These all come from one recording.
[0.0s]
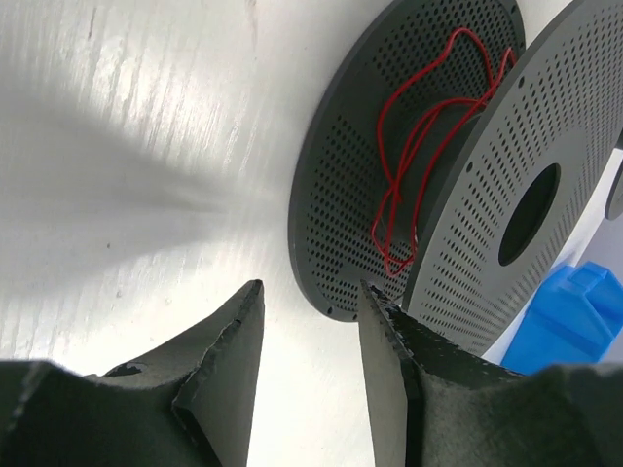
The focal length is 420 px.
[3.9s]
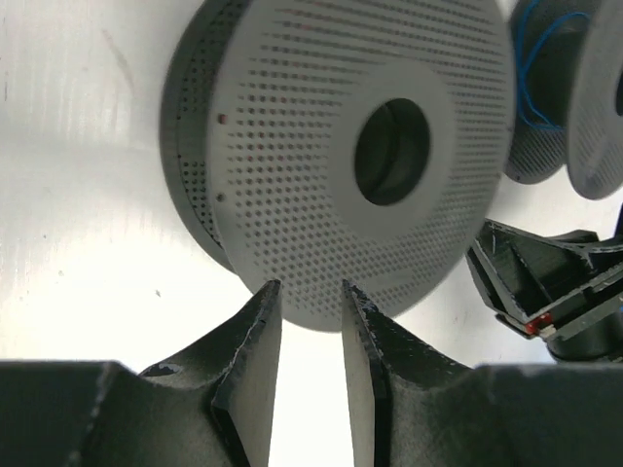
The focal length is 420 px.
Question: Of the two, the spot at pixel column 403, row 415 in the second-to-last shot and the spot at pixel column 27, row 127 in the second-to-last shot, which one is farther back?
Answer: the spot at pixel column 27, row 127 in the second-to-last shot

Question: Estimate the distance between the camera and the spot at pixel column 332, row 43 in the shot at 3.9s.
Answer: 18.2 cm

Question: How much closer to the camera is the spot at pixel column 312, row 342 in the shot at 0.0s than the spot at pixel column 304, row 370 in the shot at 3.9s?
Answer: 7.6 cm

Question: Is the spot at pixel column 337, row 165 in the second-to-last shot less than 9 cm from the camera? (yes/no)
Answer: no

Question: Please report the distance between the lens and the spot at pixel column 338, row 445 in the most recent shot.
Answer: 39.1 cm

